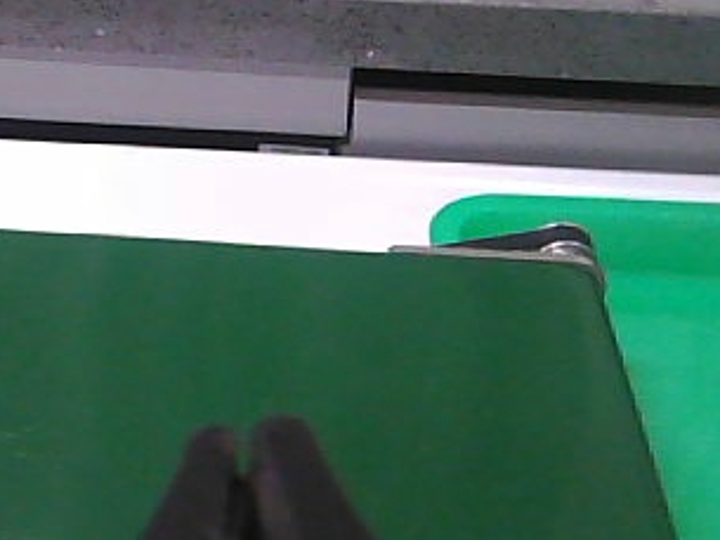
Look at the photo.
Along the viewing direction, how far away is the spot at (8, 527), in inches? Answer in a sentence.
From the viewpoint of this photo, the spot at (8, 527) is 12.6 inches away.
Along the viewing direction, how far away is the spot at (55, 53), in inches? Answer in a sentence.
From the viewpoint of this photo, the spot at (55, 53) is 23.2 inches away.
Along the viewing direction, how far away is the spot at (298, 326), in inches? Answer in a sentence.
From the viewpoint of this photo, the spot at (298, 326) is 15.8 inches away.
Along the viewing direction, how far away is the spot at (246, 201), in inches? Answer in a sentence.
From the viewpoint of this photo, the spot at (246, 201) is 23.0 inches away.
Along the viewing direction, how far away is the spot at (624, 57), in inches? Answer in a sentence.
From the viewpoint of this photo, the spot at (624, 57) is 23.5 inches away.
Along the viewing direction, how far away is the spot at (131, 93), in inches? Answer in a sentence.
From the viewpoint of this photo, the spot at (131, 93) is 24.0 inches away.
